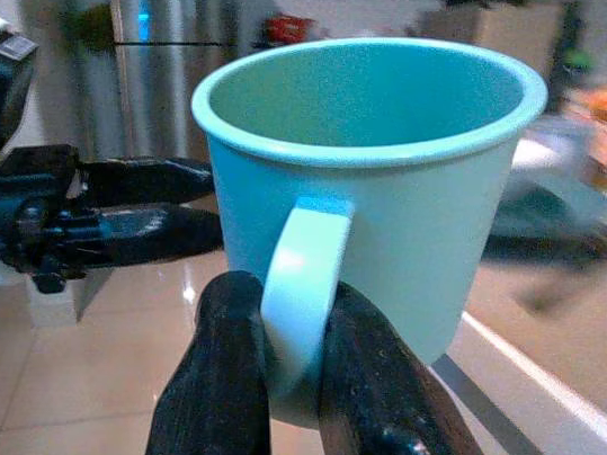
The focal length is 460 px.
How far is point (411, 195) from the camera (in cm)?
8.8
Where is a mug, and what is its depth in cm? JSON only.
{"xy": [363, 151], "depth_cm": 8.2}
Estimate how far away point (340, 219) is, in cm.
8.5
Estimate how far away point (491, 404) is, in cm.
26.3
